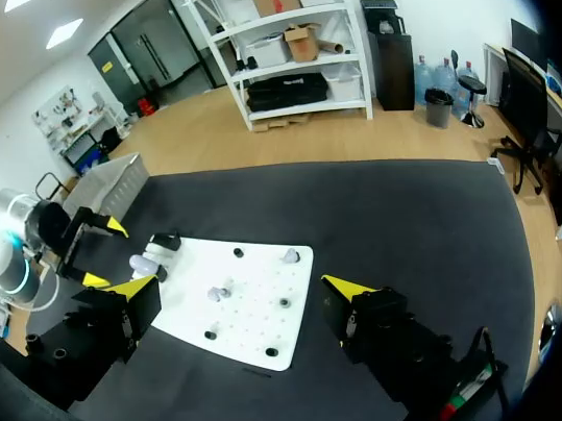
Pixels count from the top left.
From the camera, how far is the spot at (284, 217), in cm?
33.6 cm.

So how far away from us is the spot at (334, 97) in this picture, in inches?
Depth: 65.5 in.

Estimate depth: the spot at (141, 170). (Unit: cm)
Looks like 51.0 cm.

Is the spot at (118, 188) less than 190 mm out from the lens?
no

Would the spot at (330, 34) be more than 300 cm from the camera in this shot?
no

